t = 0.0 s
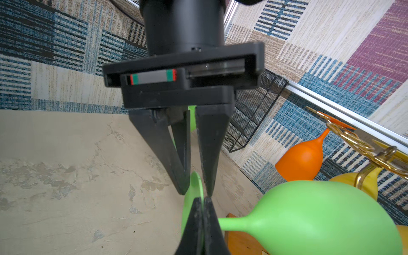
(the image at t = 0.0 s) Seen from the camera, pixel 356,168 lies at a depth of 17.4in.
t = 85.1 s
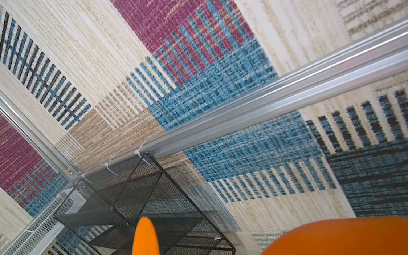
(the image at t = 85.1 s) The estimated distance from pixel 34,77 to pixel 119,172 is 10.8in.
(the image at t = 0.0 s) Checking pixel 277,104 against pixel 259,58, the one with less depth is pixel 259,58.
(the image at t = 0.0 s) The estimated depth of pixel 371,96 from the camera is 16.3in.
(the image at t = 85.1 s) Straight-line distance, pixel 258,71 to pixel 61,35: 12.8in.
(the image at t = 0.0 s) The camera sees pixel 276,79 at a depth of 21.0in.
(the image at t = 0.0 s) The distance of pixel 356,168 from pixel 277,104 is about 11.8in.
